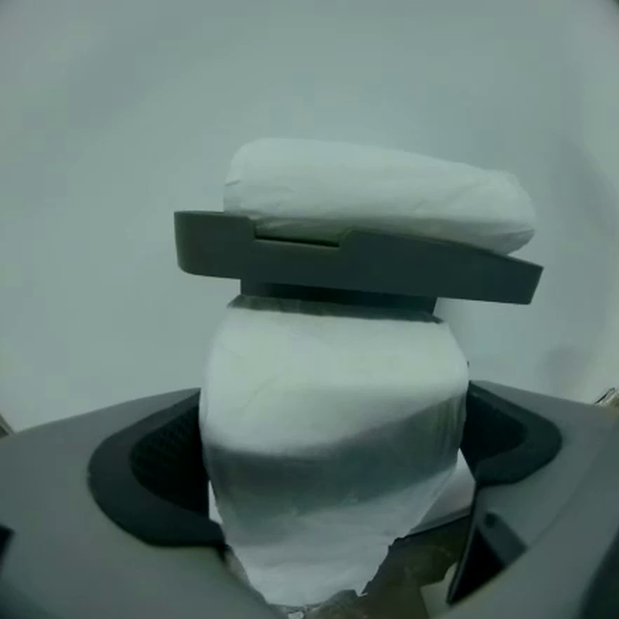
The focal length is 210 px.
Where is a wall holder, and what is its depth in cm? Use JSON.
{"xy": [350, 260], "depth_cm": 6.5}
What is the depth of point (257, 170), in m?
0.057
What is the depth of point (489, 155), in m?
0.149
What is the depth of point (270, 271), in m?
0.065
